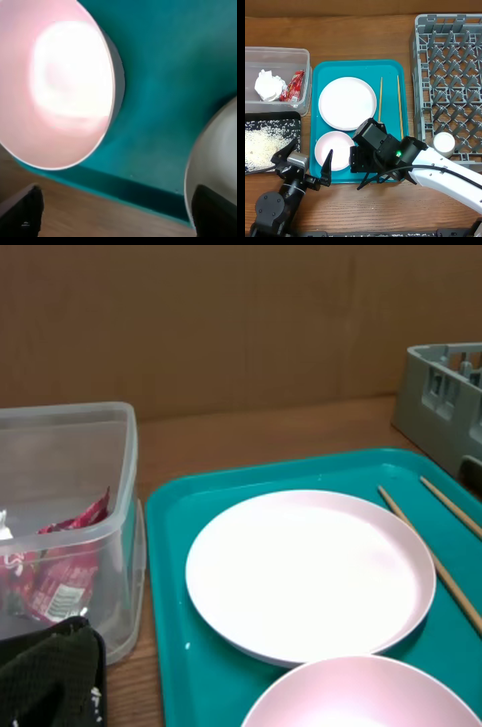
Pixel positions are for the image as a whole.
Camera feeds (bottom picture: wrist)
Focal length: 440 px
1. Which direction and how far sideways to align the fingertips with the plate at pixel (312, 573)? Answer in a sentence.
The TCP must translate sideways to align with the plate at pixel (312, 573), by 0.2 in right.
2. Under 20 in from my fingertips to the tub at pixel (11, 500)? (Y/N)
Y
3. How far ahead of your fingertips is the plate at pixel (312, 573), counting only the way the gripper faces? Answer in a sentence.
The approach-axis offset between the TCP and the plate at pixel (312, 573) is 8.2 in.
